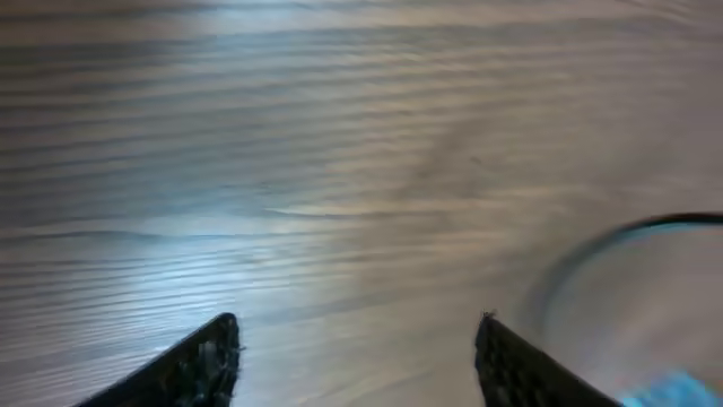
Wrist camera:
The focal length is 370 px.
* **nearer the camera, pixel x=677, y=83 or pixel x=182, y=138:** pixel x=182, y=138
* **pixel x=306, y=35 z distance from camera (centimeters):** 15.6
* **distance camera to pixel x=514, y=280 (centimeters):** 31.1
